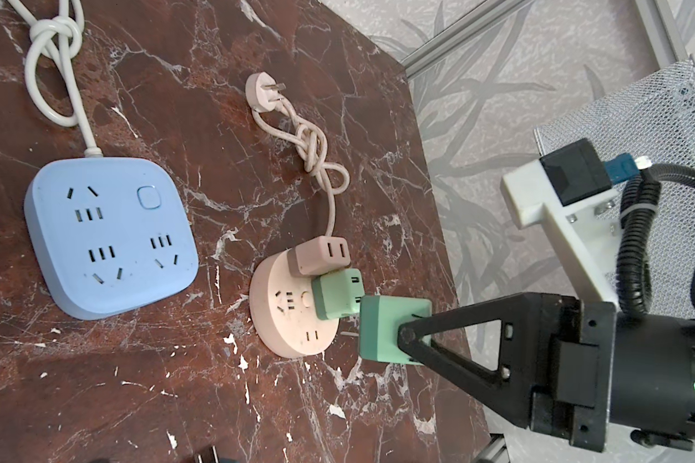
Should someone behind the camera, looking the same way, grab the blue square power strip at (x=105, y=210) with their left or right hand to avoid reaching across their body? left
Which is less likely to get stuck when fed through a small hole, the green plug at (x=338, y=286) or the blue square power strip? the green plug
Would the green plug fit inside a box that only just holds the blue square power strip? yes
Put a dot at the midpoint of the green plug and the blue square power strip: is the green plug to the dot's right or left? right
If this image loads line by line from the bottom up, which of the round beige socket or the blue square power strip appears on screen first? the round beige socket
